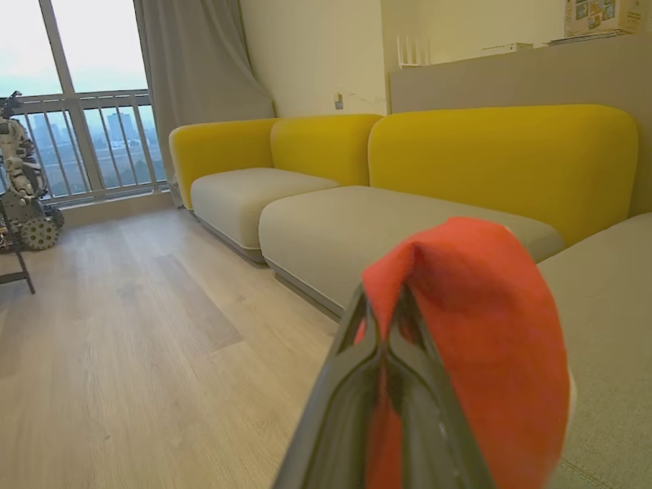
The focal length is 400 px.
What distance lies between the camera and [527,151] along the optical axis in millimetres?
1199

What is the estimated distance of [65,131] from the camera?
11.445ft

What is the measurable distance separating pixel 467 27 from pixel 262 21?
78.85 inches

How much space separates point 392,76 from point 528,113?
3.572ft

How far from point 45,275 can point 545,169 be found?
2.496 m

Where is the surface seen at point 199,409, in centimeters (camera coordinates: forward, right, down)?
(110.5, -33.1, 43.6)

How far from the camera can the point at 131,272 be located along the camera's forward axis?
223.3 centimetres

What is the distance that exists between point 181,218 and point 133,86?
1295mm

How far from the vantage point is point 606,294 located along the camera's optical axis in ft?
2.047

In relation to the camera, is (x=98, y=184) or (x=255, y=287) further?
(x=98, y=184)

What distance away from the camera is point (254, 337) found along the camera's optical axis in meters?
1.418

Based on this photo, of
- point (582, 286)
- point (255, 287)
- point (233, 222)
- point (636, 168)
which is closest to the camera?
point (582, 286)

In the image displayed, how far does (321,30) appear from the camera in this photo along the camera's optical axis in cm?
269.4

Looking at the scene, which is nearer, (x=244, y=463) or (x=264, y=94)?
(x=244, y=463)

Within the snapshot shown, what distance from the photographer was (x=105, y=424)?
1.110 metres

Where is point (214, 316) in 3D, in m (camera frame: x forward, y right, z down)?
(1.608, -0.421, 0.277)

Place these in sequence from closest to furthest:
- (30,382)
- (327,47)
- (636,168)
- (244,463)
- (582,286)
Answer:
(582,286) → (244,463) → (636,168) → (30,382) → (327,47)

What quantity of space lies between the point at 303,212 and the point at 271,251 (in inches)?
13.07

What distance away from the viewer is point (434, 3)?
7.038 ft

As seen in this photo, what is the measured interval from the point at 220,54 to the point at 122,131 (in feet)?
3.474

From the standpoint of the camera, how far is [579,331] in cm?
54.0

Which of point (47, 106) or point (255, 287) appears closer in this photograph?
point (255, 287)

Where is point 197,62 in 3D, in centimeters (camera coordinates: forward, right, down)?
(346.8, -105.2, -151.2)
